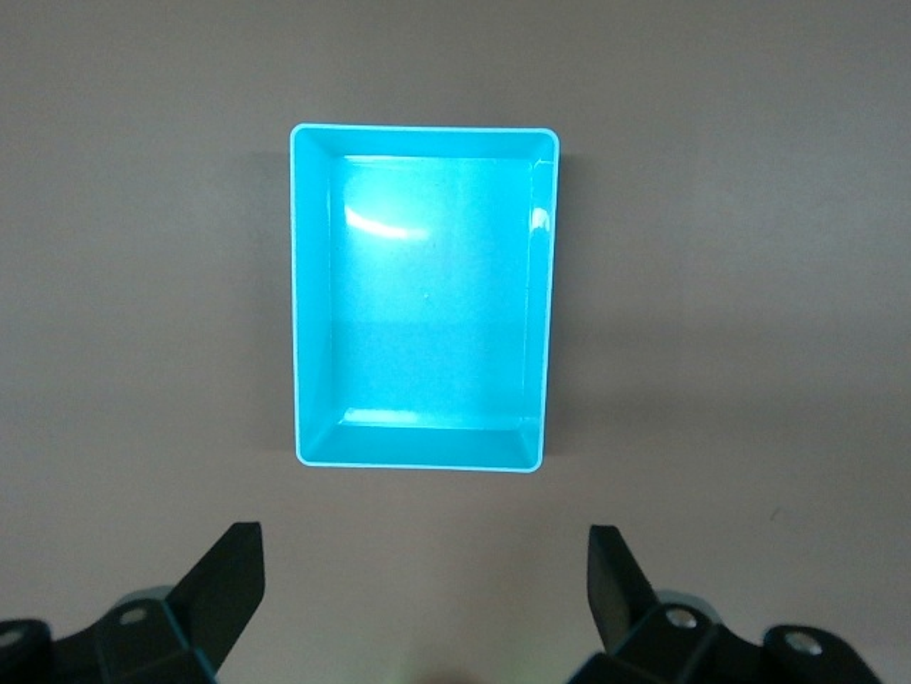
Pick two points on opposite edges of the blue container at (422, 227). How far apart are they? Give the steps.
True span ≈ 32.4 cm
Opposite edges: (416, 467), (425, 129)
Span in the image = √((425 − 416)² + (467 − 129)²) = 338 px
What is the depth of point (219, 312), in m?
0.619
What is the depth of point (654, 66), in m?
0.576
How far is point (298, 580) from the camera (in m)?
0.670
